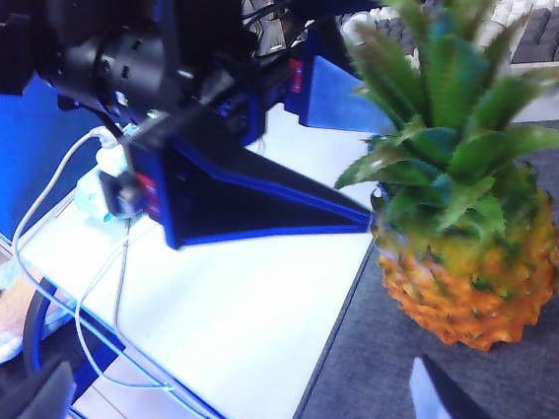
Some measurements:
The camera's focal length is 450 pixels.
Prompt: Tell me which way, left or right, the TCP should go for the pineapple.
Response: right

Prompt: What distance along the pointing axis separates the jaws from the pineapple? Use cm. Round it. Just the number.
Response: 11

